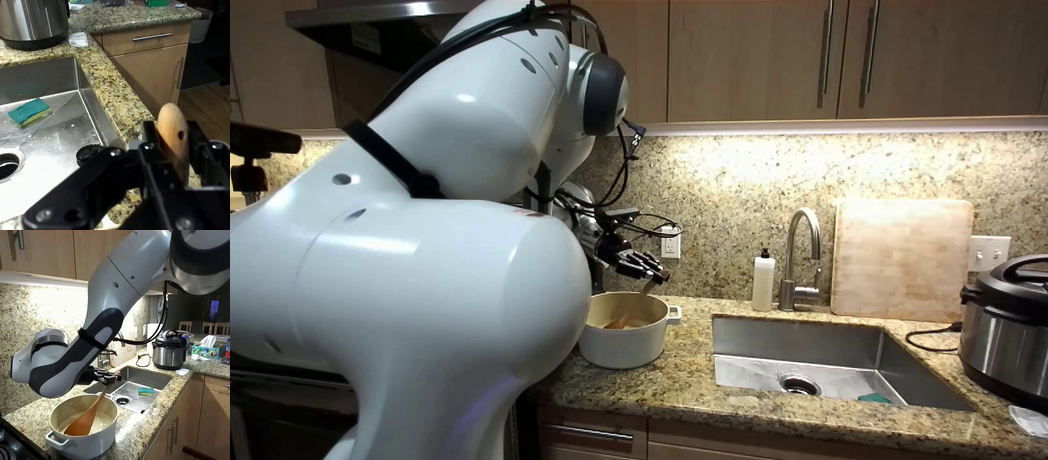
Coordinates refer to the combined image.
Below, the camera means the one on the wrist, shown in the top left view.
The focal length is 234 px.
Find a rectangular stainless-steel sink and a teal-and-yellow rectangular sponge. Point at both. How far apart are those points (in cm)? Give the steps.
Rectangular stainless-steel sink: at (45, 78), depth ≈ 78.6 cm
Teal-and-yellow rectangular sponge: at (30, 111), depth ≈ 74.3 cm
Gap across the image ≈ 11.6 cm
Depth gap = 78.6 - 74.3 = 4.3 cm
Total distance = √(gap across the image² + depth gap²) = √(11.6² + 4.3²) = 12.4 cm
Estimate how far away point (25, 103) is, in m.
0.77
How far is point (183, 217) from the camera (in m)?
0.07
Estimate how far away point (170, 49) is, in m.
1.20
